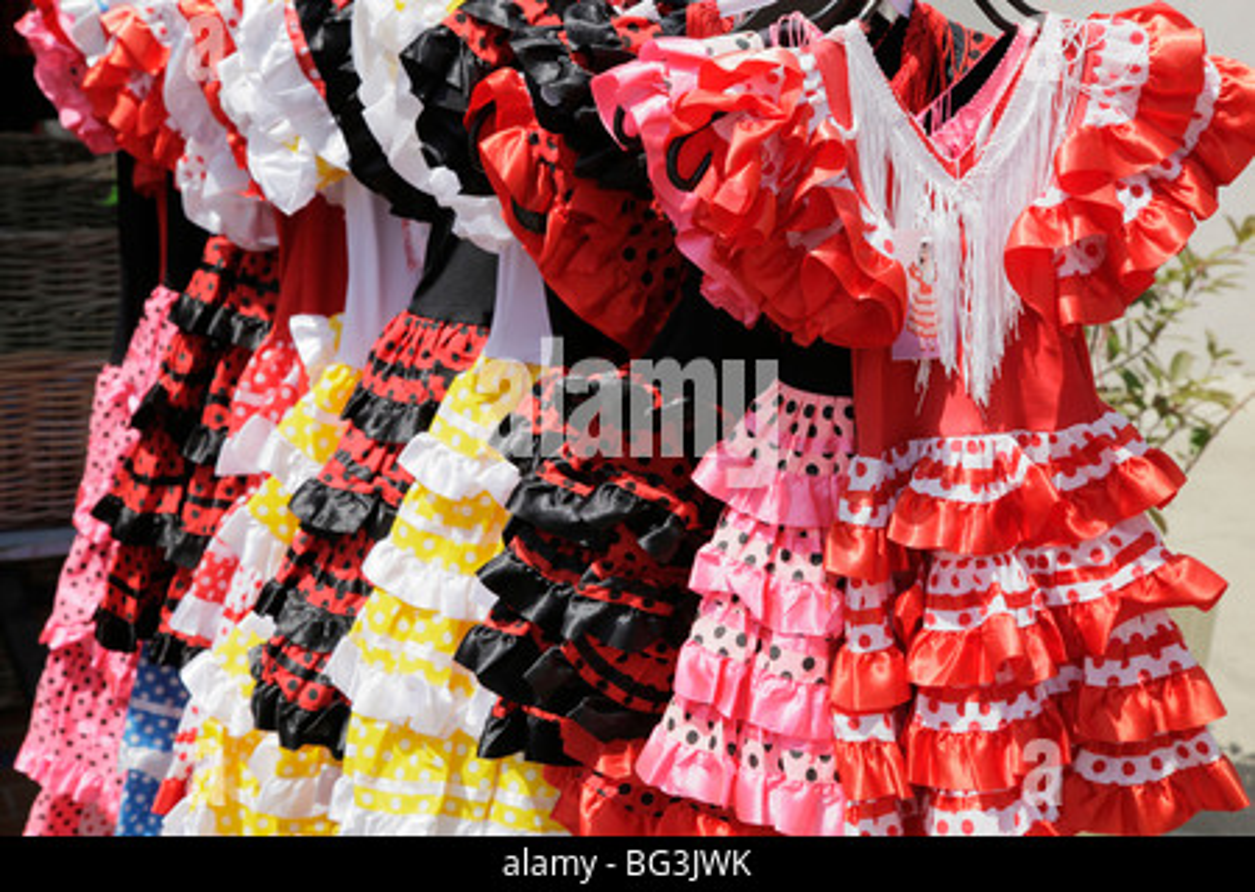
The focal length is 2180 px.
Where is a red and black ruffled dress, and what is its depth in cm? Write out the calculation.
Position in the image: (601, 575)
Endpoints: (573, 832), (690, 296)
Size in pixels = sqrt((690 - 573)^2 + (832 - 296)^2) = 549 px
True size ≈ 38.3 cm
Depth = focal length * true size / size in pixels = 2180 * 38.3 / 549 = 152.1 cm
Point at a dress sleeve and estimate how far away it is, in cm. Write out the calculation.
Position in the image: (759, 185)
Endpoints: (656, 43), (874, 344)
Size in pixels = sqrt((874 - 656)^2 + (344 - 43)^2) = 372 px
True size ≈ 23.0 cm
Depth = focal length * true size / size in pixels = 2180 * 23.0 / 372 = 134.8 cm
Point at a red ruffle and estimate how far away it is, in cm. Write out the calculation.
Position in the image: (1002, 514)
Endpoints: (826, 547), (1183, 478)
Size in pixels = sqrt((1183 - 826)^2 + (547 - 478)^2) = 364 px
True size ≈ 23.6 cm
Depth = focal length * true size / size in pixels = 2180 * 23.6 / 364 = 141.3 cm
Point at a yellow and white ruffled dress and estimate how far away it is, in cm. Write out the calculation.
Position in the image: (430, 631)
Endpoints: (419, 832), (481, 358)
Size in pixels = sqrt((481 - 419)^2 + (832 - 358)^2) = 478 px
True size ≈ 36.7 cm
Depth = focal length * true size / size in pixels = 2180 * 36.7 / 478 = 167.4 cm
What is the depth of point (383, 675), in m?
1.68
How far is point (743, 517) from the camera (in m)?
1.45
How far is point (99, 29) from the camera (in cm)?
213.8
